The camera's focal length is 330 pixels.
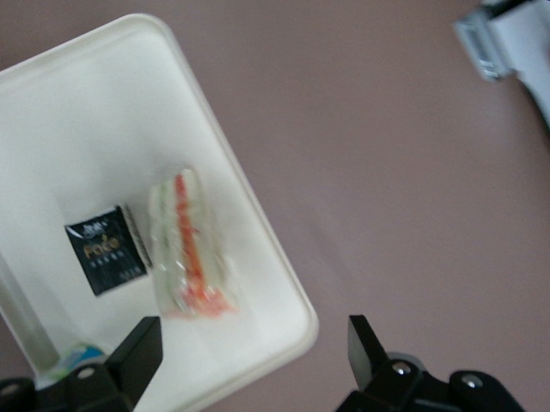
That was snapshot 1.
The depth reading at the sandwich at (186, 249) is 296 mm.
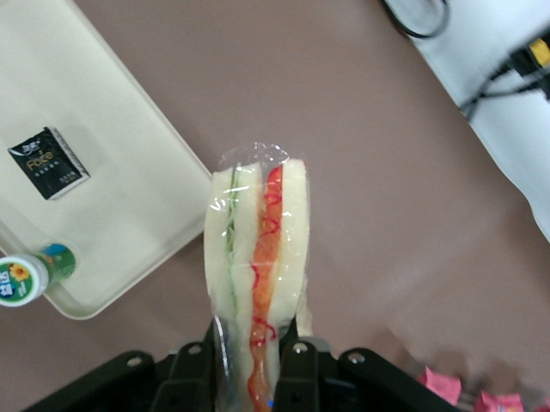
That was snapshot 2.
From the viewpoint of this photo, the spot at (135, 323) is 454 mm away.
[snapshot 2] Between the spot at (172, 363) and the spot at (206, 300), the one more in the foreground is the spot at (172, 363).
